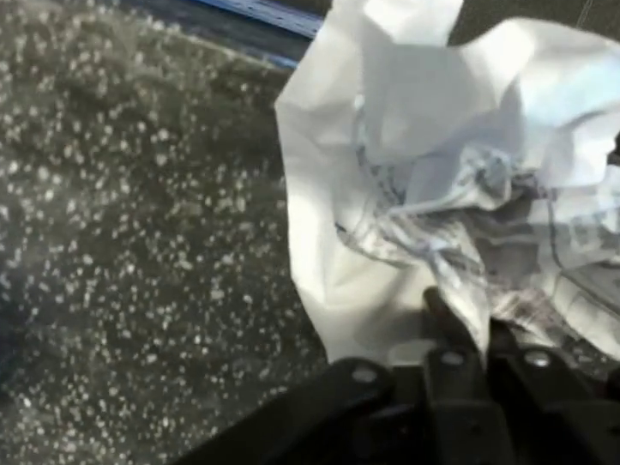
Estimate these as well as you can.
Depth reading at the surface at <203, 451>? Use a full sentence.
Looking through the camera, the surface at <203, 451> is about 0.099 metres away.
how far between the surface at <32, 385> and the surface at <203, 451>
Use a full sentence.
The vector from the surface at <32, 385> to the surface at <203, 451> has a length of 0.125 metres.
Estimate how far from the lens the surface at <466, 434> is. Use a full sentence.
The distance between the camera and the surface at <466, 434> comes out to 0.094 metres.
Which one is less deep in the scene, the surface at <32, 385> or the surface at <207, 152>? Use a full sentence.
In the depth comparison of the surface at <32, 385> and the surface at <207, 152>, the closer one is the surface at <207, 152>.
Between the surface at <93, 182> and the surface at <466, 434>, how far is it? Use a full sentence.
A straight line from the surface at <466, 434> to the surface at <93, 182> would be 0.124 metres long.
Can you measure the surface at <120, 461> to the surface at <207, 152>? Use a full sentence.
The Euclidean distance from the surface at <120, 461> to the surface at <207, 152> measures 0.109 metres.
